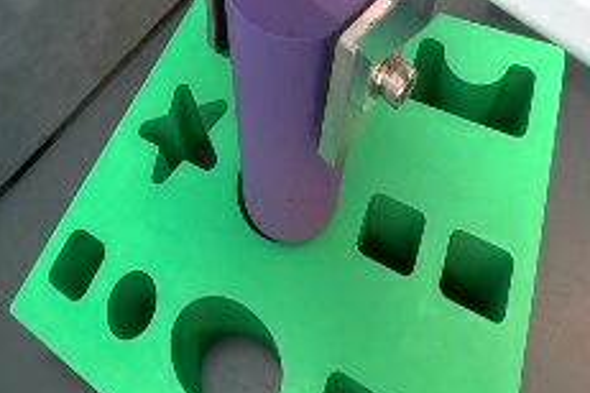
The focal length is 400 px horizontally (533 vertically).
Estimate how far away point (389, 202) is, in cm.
20.4
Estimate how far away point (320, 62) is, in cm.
12.2
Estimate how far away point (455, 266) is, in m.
0.208
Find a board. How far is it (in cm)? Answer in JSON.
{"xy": [445, 355], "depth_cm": 16.7}
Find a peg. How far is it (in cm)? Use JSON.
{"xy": [284, 90], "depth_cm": 12.9}
